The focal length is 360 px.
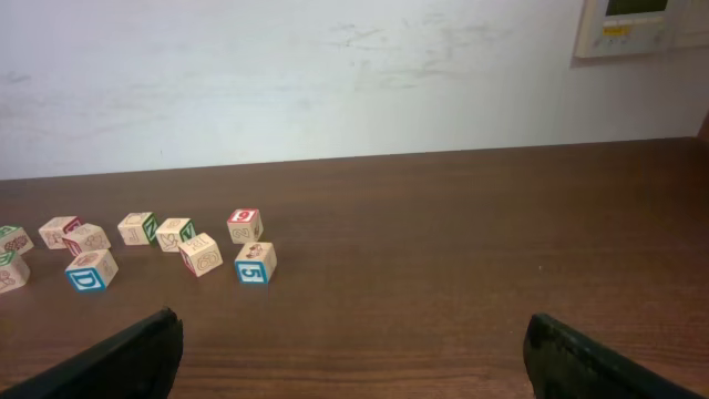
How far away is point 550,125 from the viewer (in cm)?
60.3

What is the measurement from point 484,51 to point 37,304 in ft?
2.123

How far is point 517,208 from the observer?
0.452 m

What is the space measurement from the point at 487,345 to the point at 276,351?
170 mm

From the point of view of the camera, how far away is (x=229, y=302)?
0.347 metres

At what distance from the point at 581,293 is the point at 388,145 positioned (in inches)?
14.90

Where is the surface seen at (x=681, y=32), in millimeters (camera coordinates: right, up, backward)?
(488, 245, -528)

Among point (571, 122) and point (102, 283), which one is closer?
point (102, 283)

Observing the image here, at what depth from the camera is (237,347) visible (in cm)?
29.9

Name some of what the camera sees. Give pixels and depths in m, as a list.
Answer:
- blue-faced block [91, 269]: 0.363 m
- white wall [332, 78]: 0.570 m

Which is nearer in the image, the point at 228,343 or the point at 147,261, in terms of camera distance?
the point at 228,343

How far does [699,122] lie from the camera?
0.595 meters

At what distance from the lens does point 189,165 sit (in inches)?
25.46

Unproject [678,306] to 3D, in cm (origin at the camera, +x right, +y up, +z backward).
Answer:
(27.9, -9.2, -30.4)

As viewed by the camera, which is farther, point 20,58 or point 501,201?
point 20,58

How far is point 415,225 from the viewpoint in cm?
43.6

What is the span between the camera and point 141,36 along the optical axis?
54.1 centimetres

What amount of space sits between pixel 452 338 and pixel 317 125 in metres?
0.419
